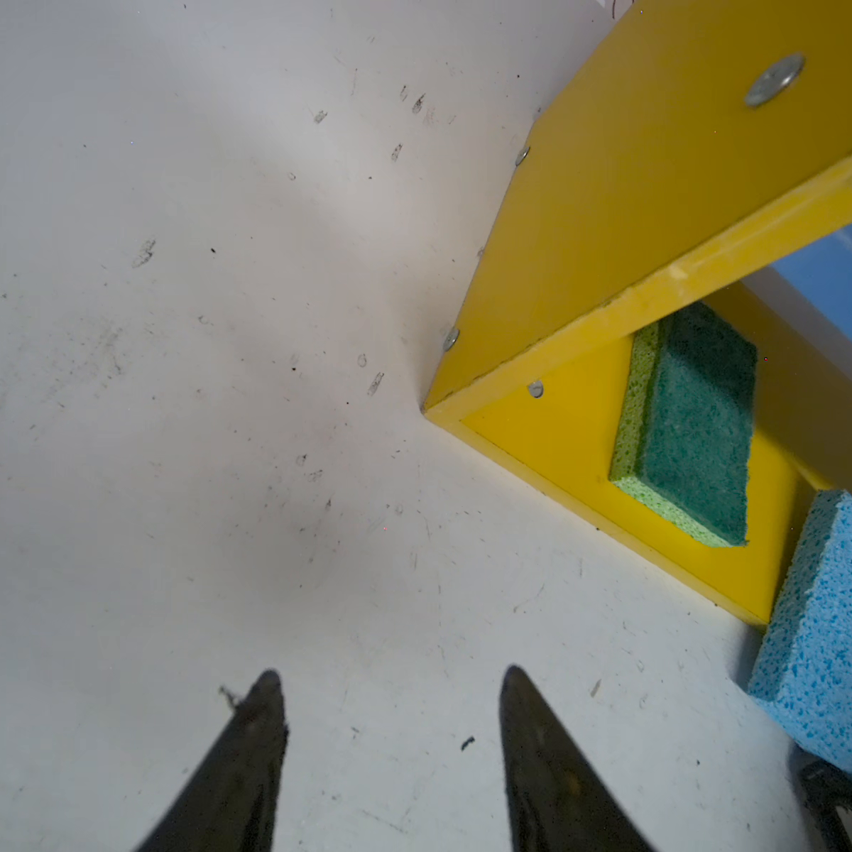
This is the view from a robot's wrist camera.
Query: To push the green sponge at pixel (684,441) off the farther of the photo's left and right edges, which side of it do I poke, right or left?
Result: right
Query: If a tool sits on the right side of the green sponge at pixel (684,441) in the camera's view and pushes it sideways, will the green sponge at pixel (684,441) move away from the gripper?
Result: no
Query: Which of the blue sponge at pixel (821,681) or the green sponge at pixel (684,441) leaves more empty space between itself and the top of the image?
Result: the blue sponge
